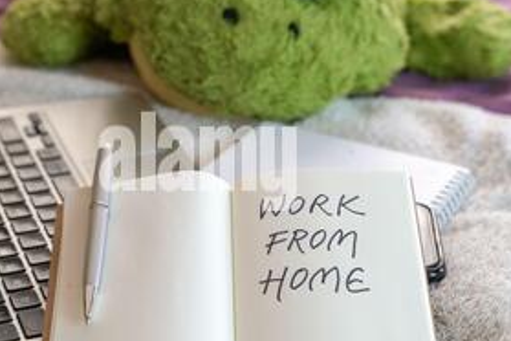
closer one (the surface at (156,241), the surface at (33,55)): the surface at (156,241)
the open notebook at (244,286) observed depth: 42.0 in
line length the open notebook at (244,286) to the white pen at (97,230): 4.5 in
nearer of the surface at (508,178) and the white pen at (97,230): the white pen at (97,230)
